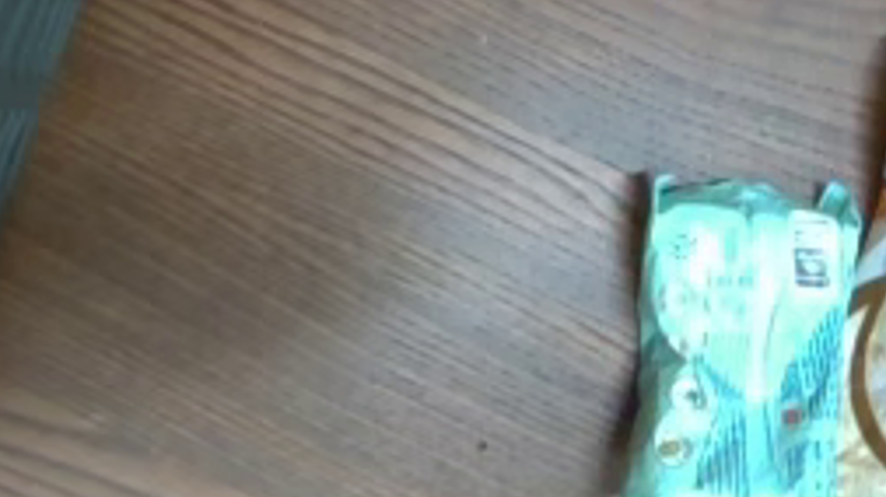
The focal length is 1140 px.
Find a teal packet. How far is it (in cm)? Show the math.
Location: (751, 250)
Endpoints: (642, 349), (841, 364)
Size in the image = √((841 - 642)² + (364 - 349)²) = 200 px
Real size ≈ 6.9 cm
Distance from the camera = focal length × real size / size in the image = 1140 × 6.9 / 200 = 39.3 cm
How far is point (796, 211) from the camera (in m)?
0.395
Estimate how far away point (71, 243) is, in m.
0.404
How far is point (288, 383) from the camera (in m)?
0.406
